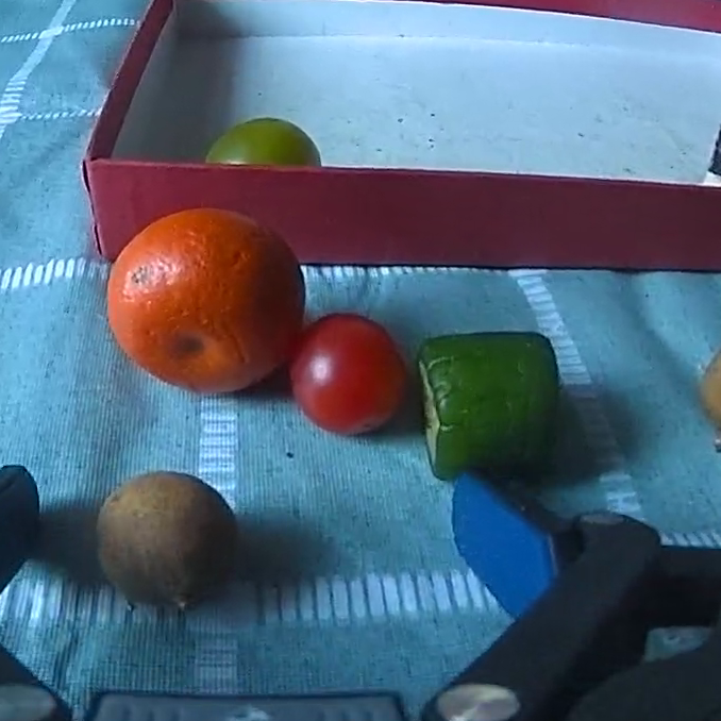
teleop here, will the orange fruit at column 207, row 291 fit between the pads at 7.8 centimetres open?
yep
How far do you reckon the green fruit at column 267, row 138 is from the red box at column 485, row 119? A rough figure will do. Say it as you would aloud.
eleven centimetres
